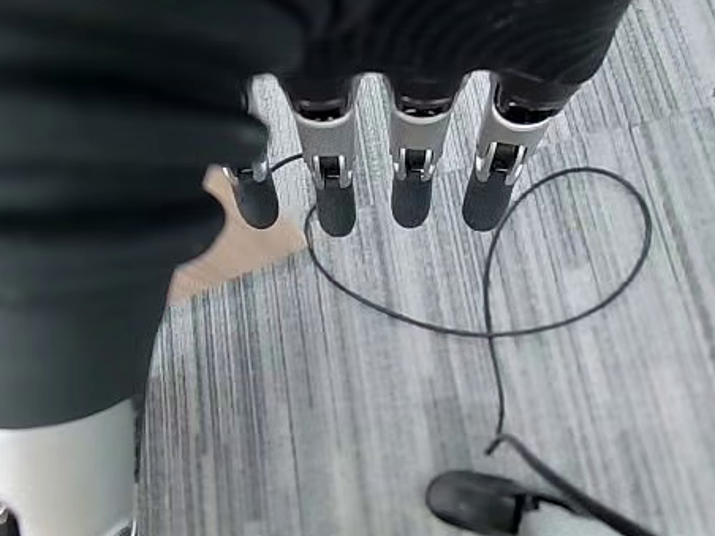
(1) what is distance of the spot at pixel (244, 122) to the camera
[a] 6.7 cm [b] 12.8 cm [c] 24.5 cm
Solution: [a]
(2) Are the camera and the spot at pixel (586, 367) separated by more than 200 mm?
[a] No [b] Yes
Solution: [b]
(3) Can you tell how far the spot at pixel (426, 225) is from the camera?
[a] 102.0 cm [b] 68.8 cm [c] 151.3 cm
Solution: [b]
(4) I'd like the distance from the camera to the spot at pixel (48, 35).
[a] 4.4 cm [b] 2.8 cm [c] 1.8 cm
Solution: [a]
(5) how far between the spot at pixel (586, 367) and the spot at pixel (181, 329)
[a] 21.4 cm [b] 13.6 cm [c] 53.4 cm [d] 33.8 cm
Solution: [c]
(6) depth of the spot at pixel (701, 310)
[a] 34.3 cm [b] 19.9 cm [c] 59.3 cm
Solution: [c]
